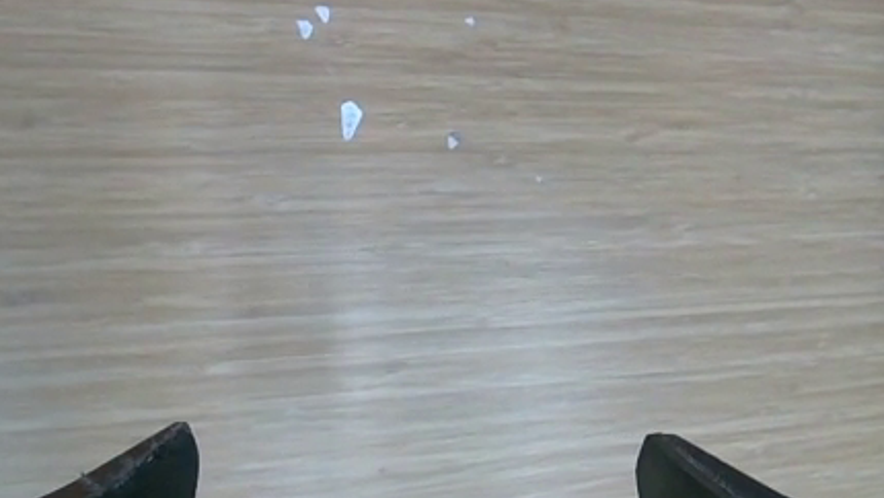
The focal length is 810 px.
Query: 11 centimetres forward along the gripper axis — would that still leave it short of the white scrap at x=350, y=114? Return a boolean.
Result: true
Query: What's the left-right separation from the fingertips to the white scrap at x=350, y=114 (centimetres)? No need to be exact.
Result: left by 3
